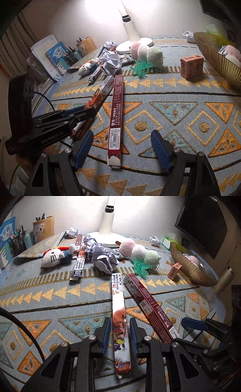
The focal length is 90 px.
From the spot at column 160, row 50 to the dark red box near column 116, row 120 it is 0.168 metres.
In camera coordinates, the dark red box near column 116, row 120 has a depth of 0.135 metres.
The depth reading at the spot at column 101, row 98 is 0.189 metres.
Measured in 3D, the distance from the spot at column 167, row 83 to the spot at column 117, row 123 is 0.122 metres.
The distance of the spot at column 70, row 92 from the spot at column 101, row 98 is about 0.169 metres.
